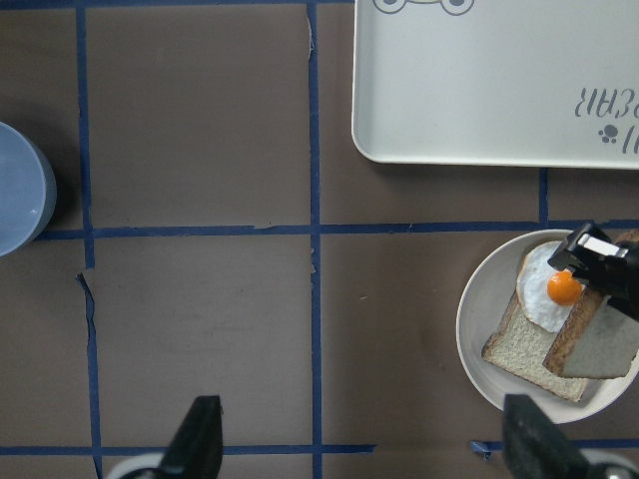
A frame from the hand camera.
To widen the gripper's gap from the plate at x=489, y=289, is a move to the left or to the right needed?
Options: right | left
left

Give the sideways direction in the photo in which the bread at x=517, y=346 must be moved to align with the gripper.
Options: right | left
left

